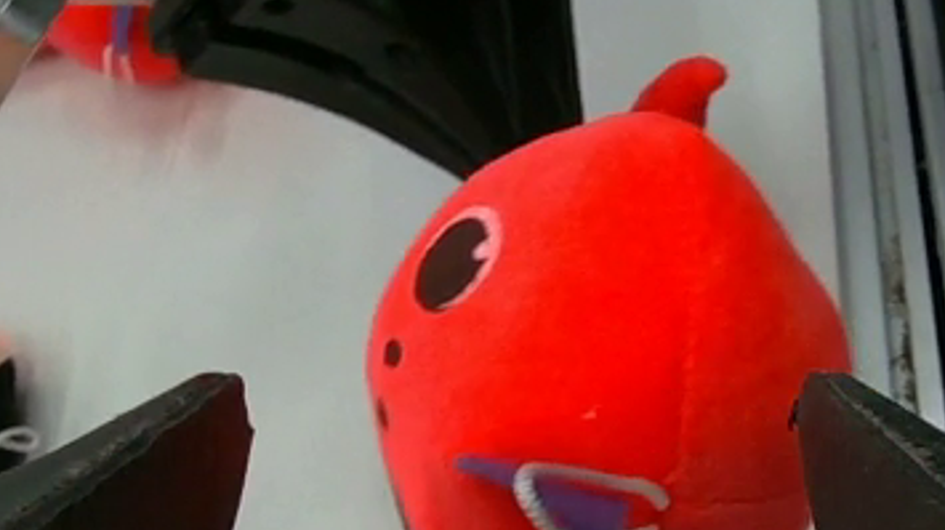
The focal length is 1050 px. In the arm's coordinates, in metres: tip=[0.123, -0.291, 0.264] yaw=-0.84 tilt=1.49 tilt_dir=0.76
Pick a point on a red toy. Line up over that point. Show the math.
Red toy: at (602, 328)
Spot straight below the gripper: (597, 485)
Offset right in the image ≈ 0.005 m
Offset up in the image ≈ 0.025 m
Image right, in the arm's axes = (cos(yaw), sin(yaw)) = (cos(-0.84), sin(-0.84)) = (0.667, -0.745)
Image up, in the arm's axes = (-sin(yaw), cos(yaw)) = (0.745, 0.667)
Move = offset right × image right + offset up × image up = 0.005 × (0.667, -0.745) + 0.025 × (0.745, 0.667) = (0.022, 0.013) m
Goal = tip + move = (0.123, -0.291) + (0.022, 0.013) = (0.145, -0.278) m
Length of the move = √(0.022² + 0.013²) = 0.026 m
Already lined up (within 0.02 m)? 0.026 ≥ 0.02, so no
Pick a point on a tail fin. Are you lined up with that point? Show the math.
Tail fin: at (680, 94)
Spot straight below the gripper: (597, 485)
Offset right in the image ≈ 0.010 m
Offset up in the image ≈ 0.144 m
Image right, in the arm's axes = (cos(yaw), sin(yaw)) = (cos(-0.84), sin(-0.84)) = (0.667, -0.745)
Image up, in the arm's axes = (-sin(yaw), cos(yaw)) = (0.745, 0.667)
Move = offset right × image right + offset up × image up = 0.010 × (0.667, -0.745) + 0.144 × (0.745, 0.667) = (0.114, 0.089) m
Goal = tip + move = (0.123, -0.291) + (0.114, 0.089) = (0.237, -0.202) m
Length of the move = √(0.114² + 0.089²) = 0.145 m
Lined up (within 0.02 m)? 0.145 ≥ 0.02, so no
